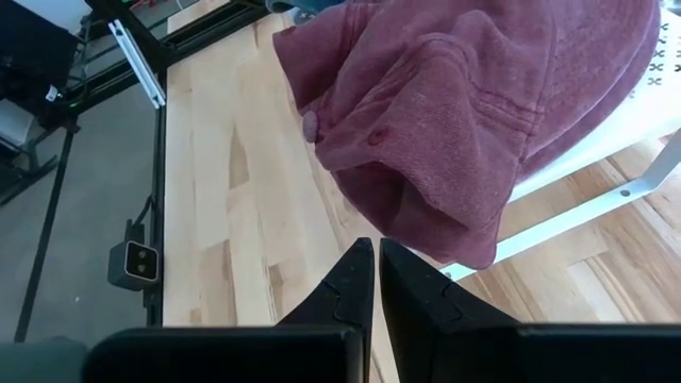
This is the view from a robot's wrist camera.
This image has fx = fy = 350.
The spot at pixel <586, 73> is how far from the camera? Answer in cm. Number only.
17.3

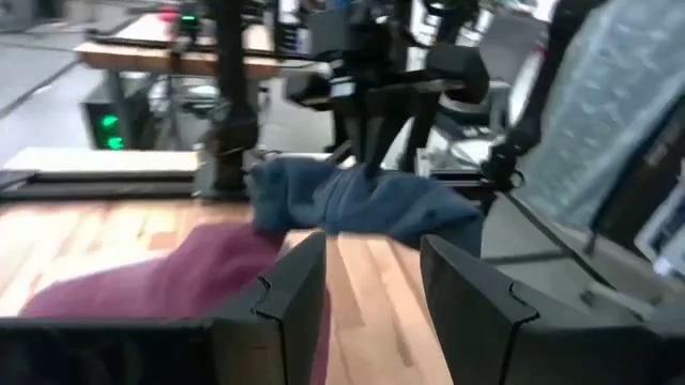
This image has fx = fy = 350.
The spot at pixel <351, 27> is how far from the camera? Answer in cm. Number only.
26.7

